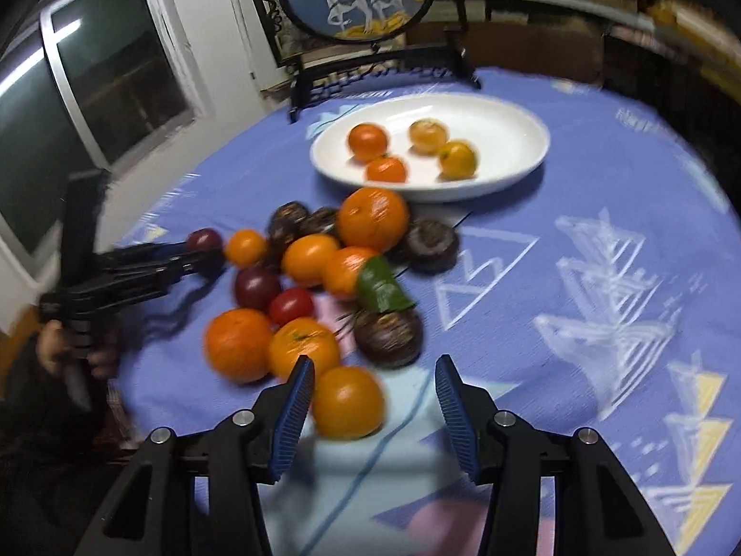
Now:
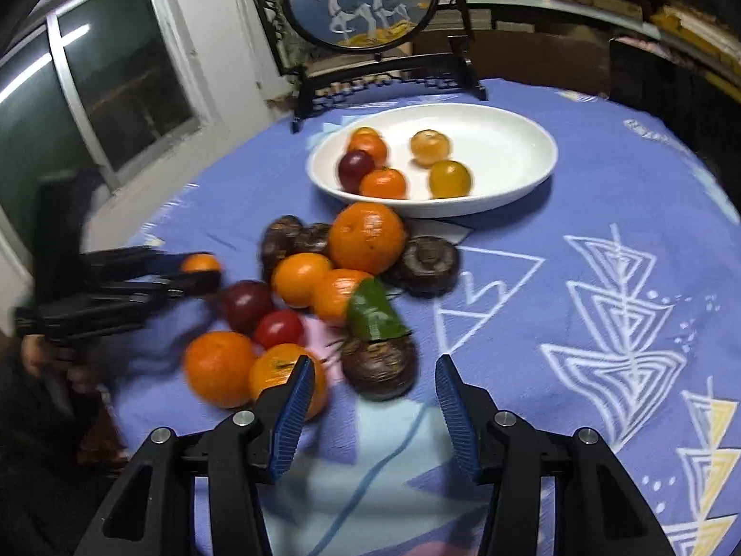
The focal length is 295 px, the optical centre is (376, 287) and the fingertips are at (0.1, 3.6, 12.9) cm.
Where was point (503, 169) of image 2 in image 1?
[499, 156]
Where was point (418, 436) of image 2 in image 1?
[426, 402]
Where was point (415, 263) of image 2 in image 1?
[418, 243]
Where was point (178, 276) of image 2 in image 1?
[190, 254]
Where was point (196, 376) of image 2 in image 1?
[216, 351]
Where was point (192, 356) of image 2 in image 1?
[212, 333]
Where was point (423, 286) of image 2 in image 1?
[425, 264]
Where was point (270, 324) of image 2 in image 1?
[283, 302]
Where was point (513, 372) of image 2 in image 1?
[508, 342]
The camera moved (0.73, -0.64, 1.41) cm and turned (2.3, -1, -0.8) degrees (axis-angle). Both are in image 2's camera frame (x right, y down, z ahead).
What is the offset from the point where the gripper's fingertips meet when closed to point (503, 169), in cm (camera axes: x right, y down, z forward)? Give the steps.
Same point in image 1: (499, 156)
Lens distortion: too large to triangulate
Depth by eye ≈ 25.7 cm
Right of the camera ≈ 12.7 cm
Down from the camera ≈ -11.8 cm
Offset = (right, down, depth) − fingertips = (12.7, -11.8, 25.7) − (0.1, 3.6, 12.9) = (12.6, -15.4, 12.8) cm
Would the fingertips close on that exact spot? no
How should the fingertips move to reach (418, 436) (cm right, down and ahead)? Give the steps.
Same point in image 1: (426, 402)
Lens distortion: too large to triangulate
Depth by eye ≈ 12.7 cm
Right of the camera ≈ 2.0 cm
Down from the camera ≈ 7.1 cm
Offset = (right, down, depth) − fingertips = (2.0, 7.1, 12.7) − (0.1, 3.6, 12.9) = (1.9, 3.5, -0.2) cm
Would the fingertips close on that exact spot? no
